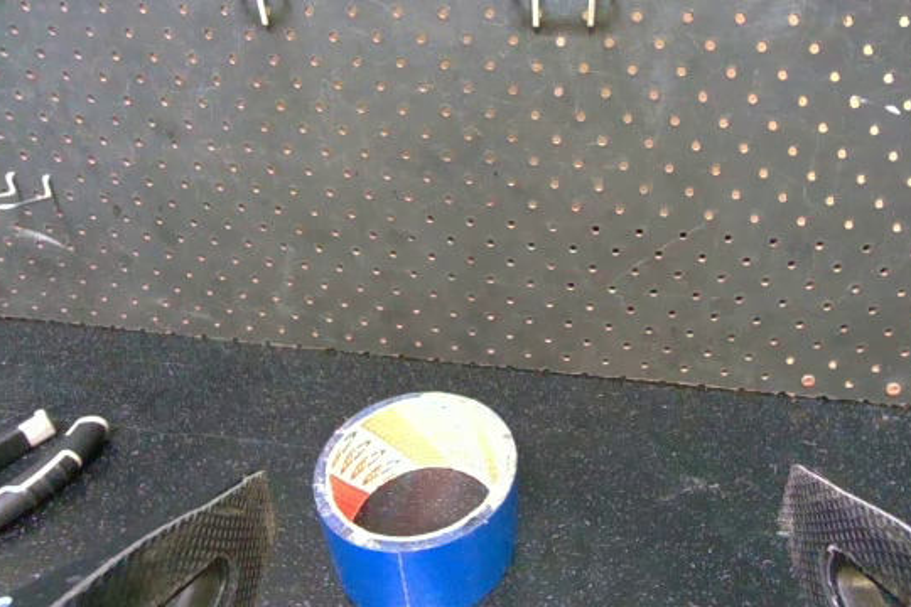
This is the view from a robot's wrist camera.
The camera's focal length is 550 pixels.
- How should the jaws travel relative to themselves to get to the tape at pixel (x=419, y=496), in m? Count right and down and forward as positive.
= -0.059, 0.147, 0.131
